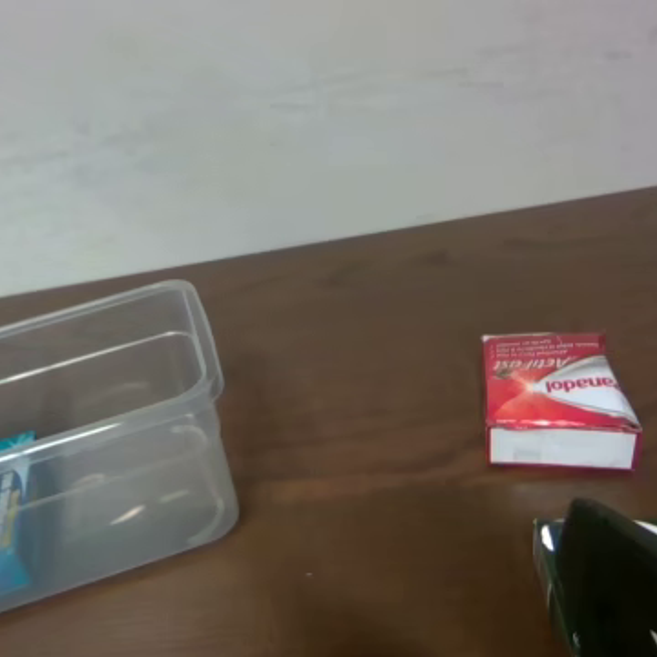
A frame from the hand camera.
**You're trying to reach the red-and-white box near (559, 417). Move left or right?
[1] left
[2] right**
2

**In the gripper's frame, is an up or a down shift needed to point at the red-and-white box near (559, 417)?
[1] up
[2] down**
2

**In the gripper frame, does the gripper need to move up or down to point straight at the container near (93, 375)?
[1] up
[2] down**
2

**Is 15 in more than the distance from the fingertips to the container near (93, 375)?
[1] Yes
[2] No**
1

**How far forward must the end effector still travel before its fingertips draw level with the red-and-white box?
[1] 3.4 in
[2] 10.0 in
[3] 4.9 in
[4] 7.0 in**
4

